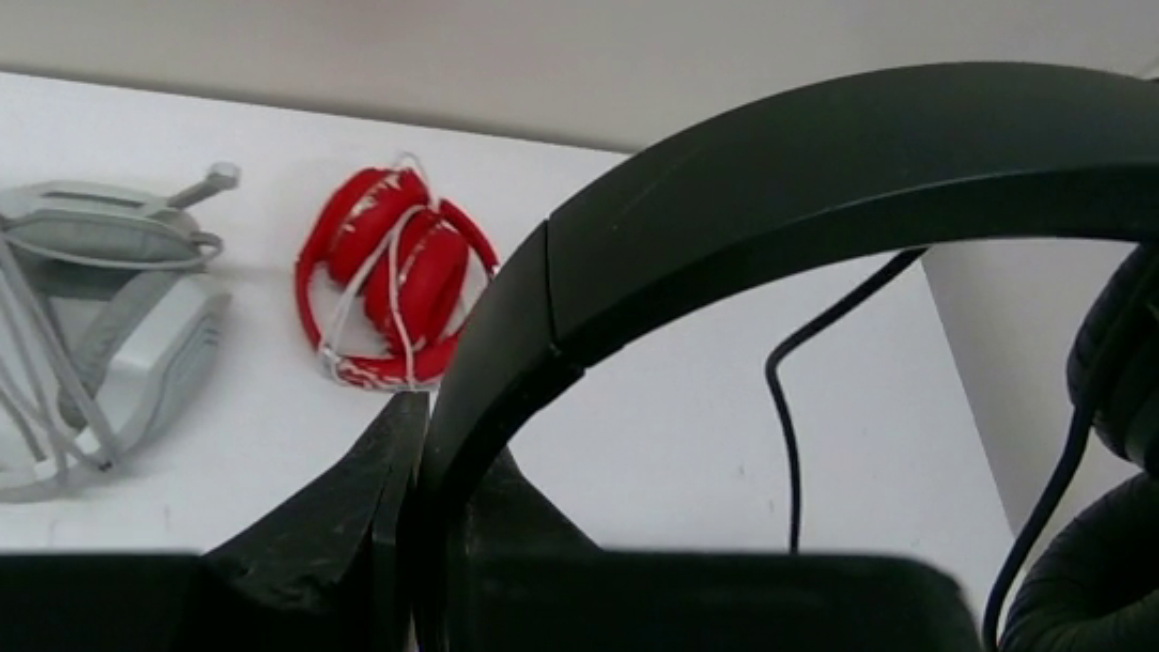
Prompt: If your gaze crosses the photo side to side and lands on the earcup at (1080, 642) earlier than the headphones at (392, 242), which edge is it heading toward, left or right?
Response: left

Prompt: Copying the photo's arrangement of the earcup and the headphones onto a shelf, which side would the earcup occupy, right or left?
Response: right

